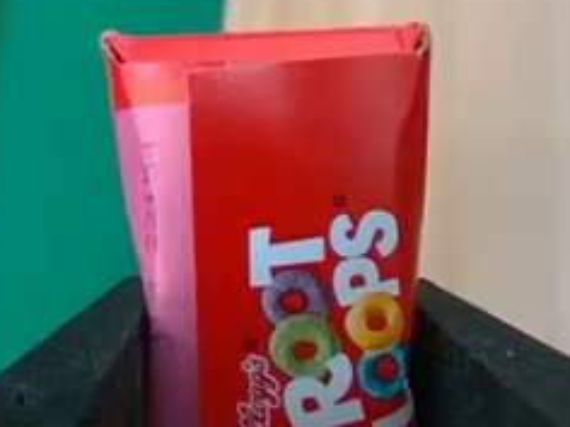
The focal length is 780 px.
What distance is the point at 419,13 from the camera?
264 mm

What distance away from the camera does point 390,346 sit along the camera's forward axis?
0.291 feet

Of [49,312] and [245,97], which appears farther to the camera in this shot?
[49,312]

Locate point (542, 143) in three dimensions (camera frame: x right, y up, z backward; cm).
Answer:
(8.0, 2.2, -25.4)

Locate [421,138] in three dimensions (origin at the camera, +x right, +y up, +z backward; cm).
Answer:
(1.5, 0.8, -8.9)

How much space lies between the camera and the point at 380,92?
0.283 ft

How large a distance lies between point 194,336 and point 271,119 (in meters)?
0.025

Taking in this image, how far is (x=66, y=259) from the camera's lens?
316mm

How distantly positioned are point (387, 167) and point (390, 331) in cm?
1.8

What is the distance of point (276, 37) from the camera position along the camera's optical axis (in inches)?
3.36

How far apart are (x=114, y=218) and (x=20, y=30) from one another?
0.311ft

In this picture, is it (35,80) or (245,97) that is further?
(35,80)

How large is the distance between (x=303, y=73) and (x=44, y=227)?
256 mm

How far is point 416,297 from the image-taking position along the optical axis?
0.099 metres

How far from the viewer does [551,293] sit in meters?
0.249

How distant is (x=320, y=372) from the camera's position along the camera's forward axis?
0.283 feet

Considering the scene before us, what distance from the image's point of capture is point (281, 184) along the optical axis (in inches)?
3.33

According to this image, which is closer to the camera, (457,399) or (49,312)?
(457,399)

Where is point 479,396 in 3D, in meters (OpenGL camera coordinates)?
(0.019, -0.018, -0.082)

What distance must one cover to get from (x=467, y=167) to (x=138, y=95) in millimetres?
187

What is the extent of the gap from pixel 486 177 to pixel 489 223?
1.5 cm
